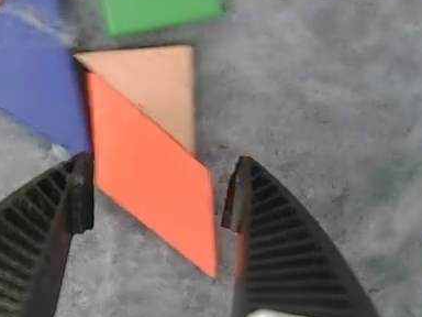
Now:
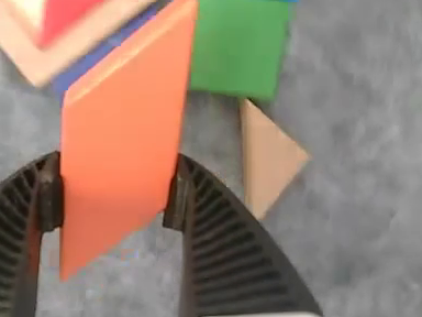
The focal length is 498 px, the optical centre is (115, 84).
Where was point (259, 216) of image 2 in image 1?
[253, 152]
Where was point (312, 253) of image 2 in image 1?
[336, 175]
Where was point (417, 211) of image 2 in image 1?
out of view
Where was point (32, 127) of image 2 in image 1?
out of view
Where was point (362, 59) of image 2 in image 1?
out of view
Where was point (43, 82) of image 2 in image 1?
out of view
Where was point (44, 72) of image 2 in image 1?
out of view
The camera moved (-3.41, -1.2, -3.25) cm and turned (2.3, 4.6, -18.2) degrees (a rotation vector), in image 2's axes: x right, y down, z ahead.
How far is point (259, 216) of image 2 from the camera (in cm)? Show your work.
In image 1: (253, 152)
Lens distortion: small
Corrected for the turn = (253, 152) rotated by (-2.3, -4.6, 18.2) degrees = (182, 204)
Shift in x = 182 − 259 = -77 px
Pixels from centre = 182 − 115 = 67 px
Depth = (focal length × move right − pixels from centre × move ahead) / shift = (498 × (-3.41) − 67 × (-3.25)) / (-77) = (-1698.18 − (-217.75)) / (-77) = -1480.43 / (-77) = 19.2 cm
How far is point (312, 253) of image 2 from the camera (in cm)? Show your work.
In image 1: (336, 175)
Lens distortion: small
Corrected for the turn = (336, 175) rotated by (-2.3, -4.6, 18.2) degrees = (251, 250)
Shift in x = 251 − 312 = -61 px
Pixels from centre = 251 − 115 = 136 px
Depth = (focal length × move right − pixels from centre × move ahead) / shift = (498 × (-3.41) − 136 × (-3.25)) / (-61) = (-1698.18 − (-442)) / (-61) = -1256.18 / (-61) = 20.6 cm
